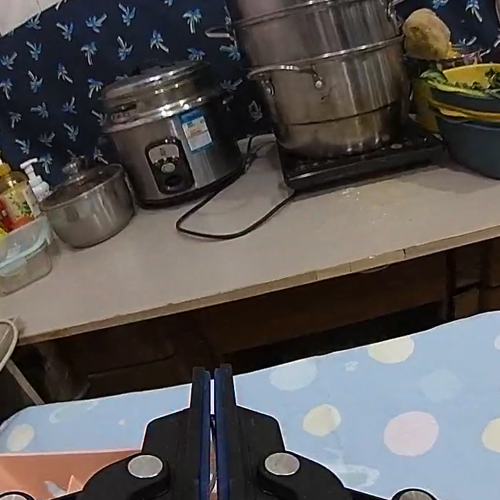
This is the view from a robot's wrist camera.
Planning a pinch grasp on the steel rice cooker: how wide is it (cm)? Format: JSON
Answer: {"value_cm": 21.8}
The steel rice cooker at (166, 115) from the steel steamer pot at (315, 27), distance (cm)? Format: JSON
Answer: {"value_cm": 31.4}
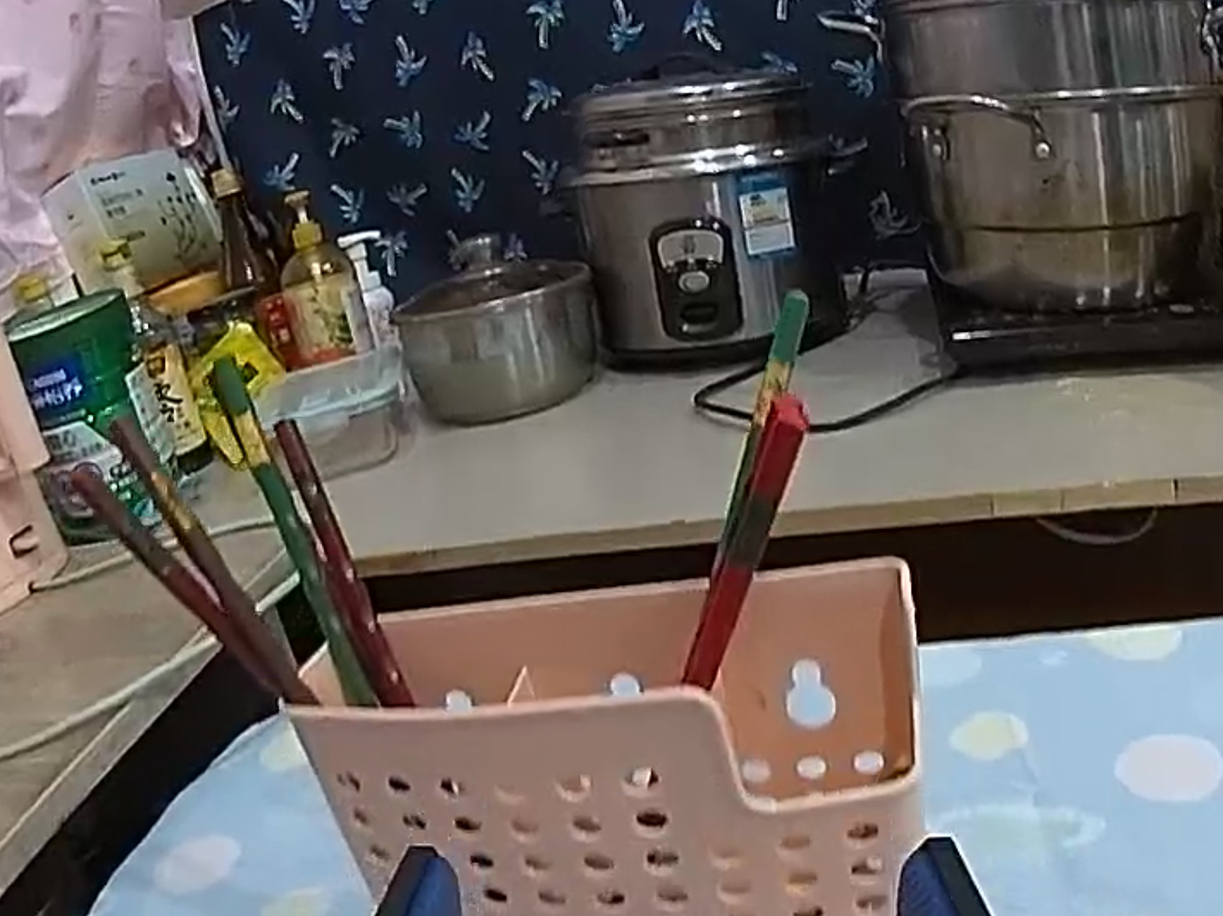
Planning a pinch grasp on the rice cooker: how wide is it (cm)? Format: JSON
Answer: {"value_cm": 21.1}
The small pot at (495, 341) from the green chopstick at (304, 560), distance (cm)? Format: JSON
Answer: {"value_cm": 59.9}
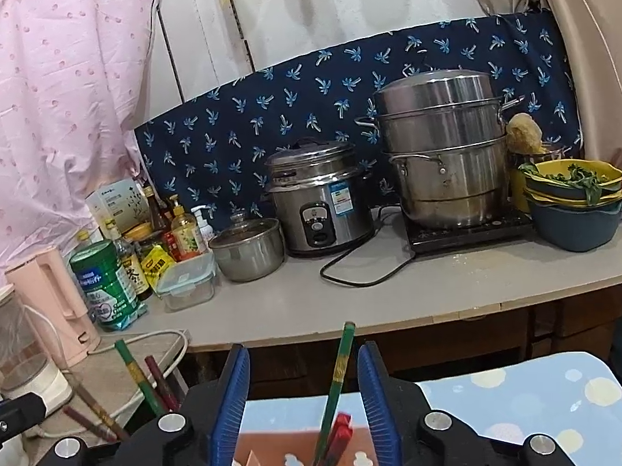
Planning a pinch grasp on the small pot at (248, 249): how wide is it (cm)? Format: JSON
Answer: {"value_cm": 17.6}
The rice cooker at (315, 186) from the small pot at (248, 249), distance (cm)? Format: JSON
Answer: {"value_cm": 21.7}
